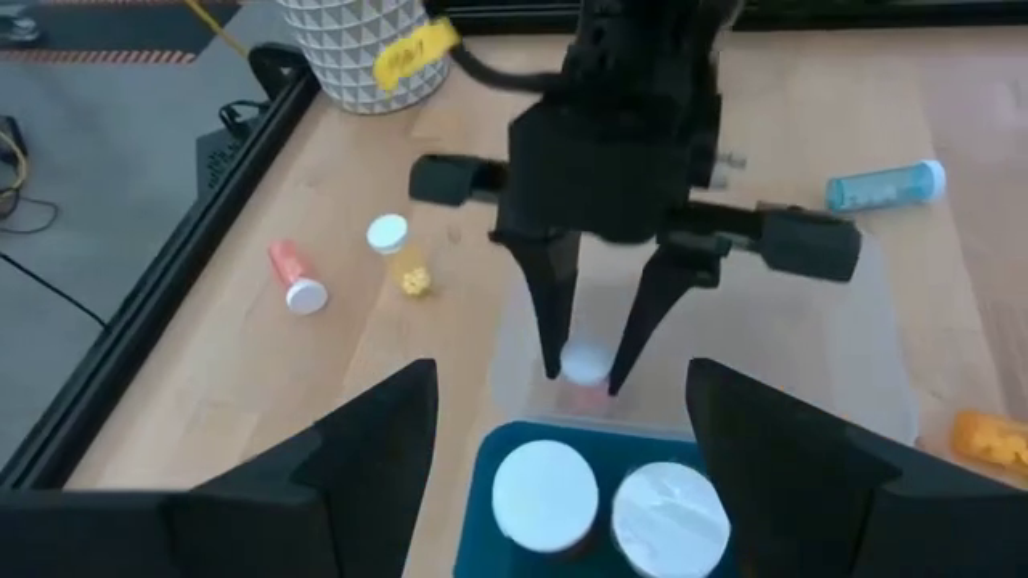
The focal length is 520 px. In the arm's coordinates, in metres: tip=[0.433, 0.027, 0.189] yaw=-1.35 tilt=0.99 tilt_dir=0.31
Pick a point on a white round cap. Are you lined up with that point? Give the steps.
White round cap: pixel (543, 484)
Spot straight below the gripper: (587, 522)
Gap right in the picture ≈ -0.017 m
Gap up in the picture ≈ 0.016 m
Picture right, in the arm's axes = (cos(yaw), sin(yaw)) = (cos(-1.35), sin(-1.35)) = (0.219, -0.976)
Picture up, in the arm's axes = (-sin(yaw), cos(yaw)) = (0.976, 0.219)
Move = gap right × picture right + gap up × picture up = -0.017 × (0.219, -0.976) + 0.016 × (0.976, 0.219) = (0.012, 0.020) m
Goal = tip + move = (0.433, 0.027) + (0.012, 0.020) = (0.445, 0.047) m
Length of the move = √(0.012² + 0.020²) = 0.023 m
Lined up (within 0.02 m)? 0.023 ≥ 0.02, so no
